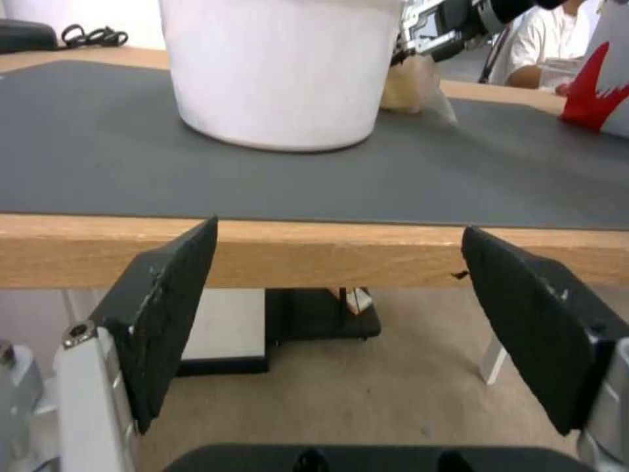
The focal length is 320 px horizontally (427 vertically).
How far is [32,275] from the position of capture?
17.8 cm

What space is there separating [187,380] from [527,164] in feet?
3.452

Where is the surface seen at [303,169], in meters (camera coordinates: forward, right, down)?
(0.252, -0.009, -0.039)

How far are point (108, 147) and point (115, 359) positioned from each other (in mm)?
216

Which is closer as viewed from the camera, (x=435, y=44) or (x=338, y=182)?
(x=338, y=182)

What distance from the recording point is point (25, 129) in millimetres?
251

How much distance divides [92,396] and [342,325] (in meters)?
1.200

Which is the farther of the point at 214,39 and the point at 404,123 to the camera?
the point at 404,123

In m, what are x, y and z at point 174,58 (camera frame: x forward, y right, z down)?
(0.261, -0.114, -0.108)

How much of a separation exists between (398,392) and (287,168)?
101.3 cm

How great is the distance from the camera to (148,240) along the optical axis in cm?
17.7

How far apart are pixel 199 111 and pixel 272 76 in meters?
0.071

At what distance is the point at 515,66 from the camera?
6.008 ft

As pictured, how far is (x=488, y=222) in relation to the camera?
219mm

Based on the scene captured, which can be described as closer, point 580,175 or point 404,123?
point 580,175

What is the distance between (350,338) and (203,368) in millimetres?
545

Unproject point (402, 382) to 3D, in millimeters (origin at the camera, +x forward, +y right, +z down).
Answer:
(1134, 310, 390)

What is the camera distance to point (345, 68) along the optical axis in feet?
0.829

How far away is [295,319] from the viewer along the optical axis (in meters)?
1.225

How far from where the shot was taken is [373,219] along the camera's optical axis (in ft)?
0.680

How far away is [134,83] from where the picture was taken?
0.406 m

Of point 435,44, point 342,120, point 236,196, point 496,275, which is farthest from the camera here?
point 435,44

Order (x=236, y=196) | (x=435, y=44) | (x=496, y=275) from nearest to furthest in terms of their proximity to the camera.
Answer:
(x=496, y=275) < (x=236, y=196) < (x=435, y=44)
